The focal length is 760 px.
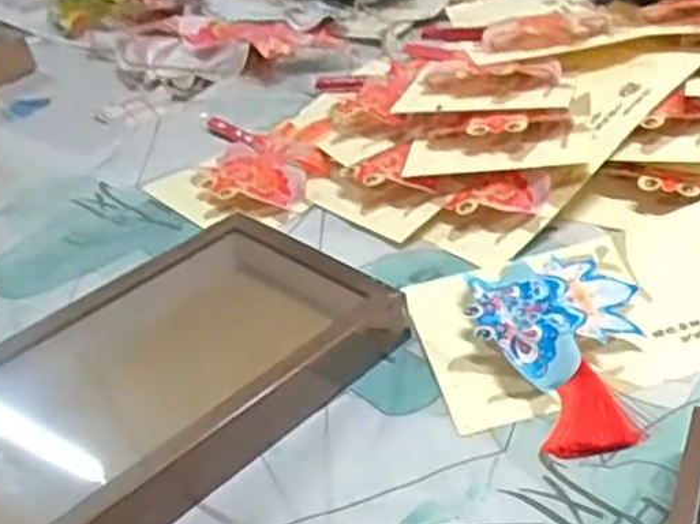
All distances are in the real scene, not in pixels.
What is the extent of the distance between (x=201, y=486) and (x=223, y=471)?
0.055 ft

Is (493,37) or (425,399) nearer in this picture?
(425,399)

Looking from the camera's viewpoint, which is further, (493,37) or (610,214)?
(493,37)

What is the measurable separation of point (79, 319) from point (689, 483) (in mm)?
459

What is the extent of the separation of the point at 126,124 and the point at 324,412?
0.59 m

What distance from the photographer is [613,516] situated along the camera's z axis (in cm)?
43.2

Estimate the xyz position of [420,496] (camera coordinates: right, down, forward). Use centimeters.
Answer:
(4.5, 15.0, 47.1)

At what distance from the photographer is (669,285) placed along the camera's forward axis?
598mm

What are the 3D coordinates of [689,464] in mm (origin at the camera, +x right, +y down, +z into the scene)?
(196, 116, 404)

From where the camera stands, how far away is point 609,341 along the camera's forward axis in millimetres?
554

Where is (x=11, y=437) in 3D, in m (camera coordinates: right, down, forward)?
(-0.222, 0.122, 0.547)

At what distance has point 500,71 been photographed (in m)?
0.79

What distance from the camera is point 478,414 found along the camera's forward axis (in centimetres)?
52.1

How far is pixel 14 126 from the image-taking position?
1.04 metres

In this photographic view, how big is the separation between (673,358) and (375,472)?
0.782 feet

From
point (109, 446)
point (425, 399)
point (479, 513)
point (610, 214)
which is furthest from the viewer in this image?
point (610, 214)

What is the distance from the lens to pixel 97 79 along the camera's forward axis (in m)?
1.14

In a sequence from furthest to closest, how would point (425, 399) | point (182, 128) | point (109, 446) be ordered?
point (182, 128), point (109, 446), point (425, 399)

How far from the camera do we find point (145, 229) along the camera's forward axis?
0.81 meters

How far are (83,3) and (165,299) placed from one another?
78.2 centimetres

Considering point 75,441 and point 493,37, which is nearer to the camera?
point 75,441

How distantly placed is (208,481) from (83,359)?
0.17m

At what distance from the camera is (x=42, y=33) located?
1.25 meters
